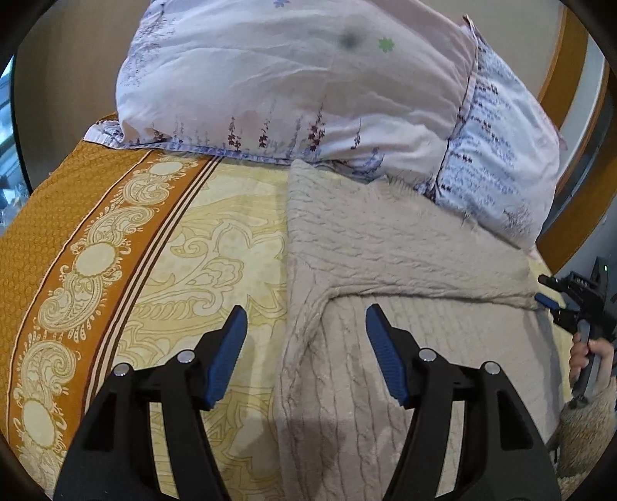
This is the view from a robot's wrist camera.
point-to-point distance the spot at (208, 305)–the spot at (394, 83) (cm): 32.6
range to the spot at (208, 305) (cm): 15.0
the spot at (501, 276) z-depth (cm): 28.6
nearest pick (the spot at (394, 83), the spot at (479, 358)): spot at (479, 358)
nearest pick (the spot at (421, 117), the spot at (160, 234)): spot at (160, 234)
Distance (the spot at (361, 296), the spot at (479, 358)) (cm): 14.8
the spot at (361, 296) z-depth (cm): 18.9
